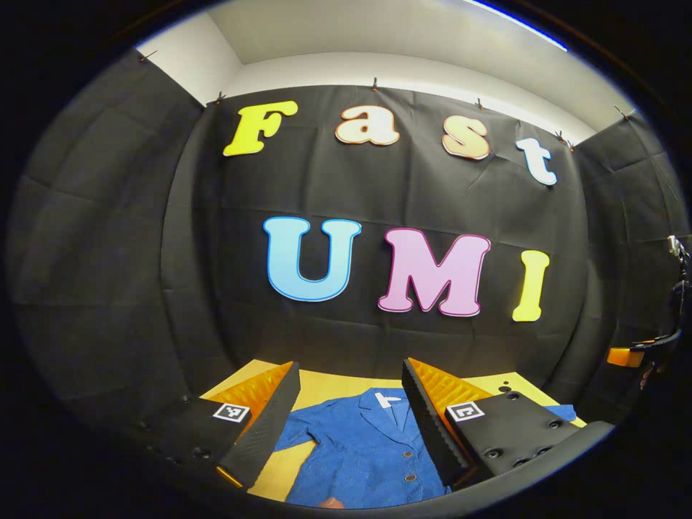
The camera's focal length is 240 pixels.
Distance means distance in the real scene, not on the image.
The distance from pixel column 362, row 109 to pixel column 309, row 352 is 1110 mm.
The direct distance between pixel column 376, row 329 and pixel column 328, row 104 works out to 1032 mm.
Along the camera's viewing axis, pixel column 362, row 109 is 747 mm out.
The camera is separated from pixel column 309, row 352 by 804 mm.
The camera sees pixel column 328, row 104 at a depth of 759 mm.
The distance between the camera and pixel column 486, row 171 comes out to 683 mm.
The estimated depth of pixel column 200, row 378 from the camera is 769 mm.
